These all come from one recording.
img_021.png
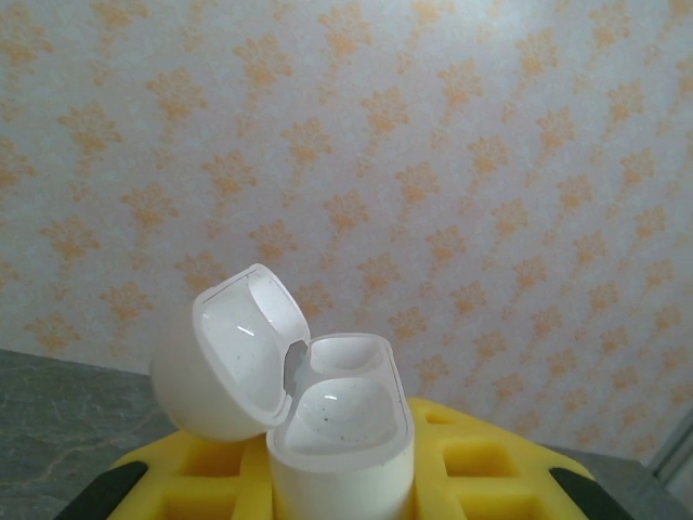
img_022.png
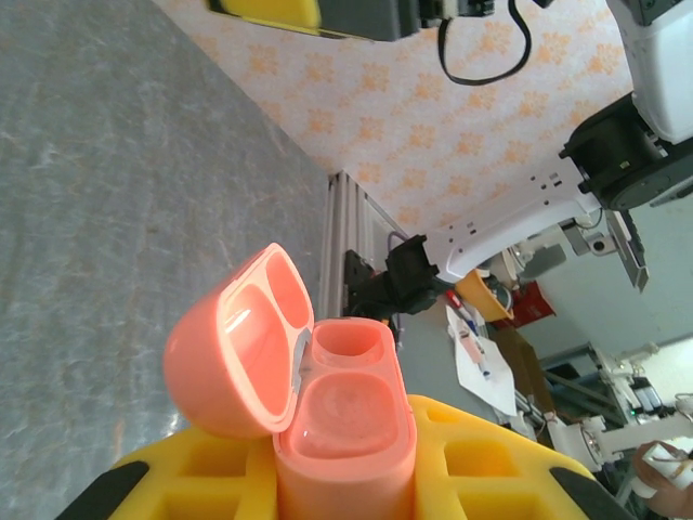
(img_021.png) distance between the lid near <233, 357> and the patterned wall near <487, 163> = 0.521 m
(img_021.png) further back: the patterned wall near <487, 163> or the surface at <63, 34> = The patterned wall near <487, 163>
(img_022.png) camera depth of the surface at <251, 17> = 0.162 m
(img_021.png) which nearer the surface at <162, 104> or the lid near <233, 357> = The lid near <233, 357>
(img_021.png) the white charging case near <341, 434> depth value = 0.065 m
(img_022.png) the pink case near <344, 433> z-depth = 0.063 m
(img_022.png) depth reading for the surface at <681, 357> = 3.077 m
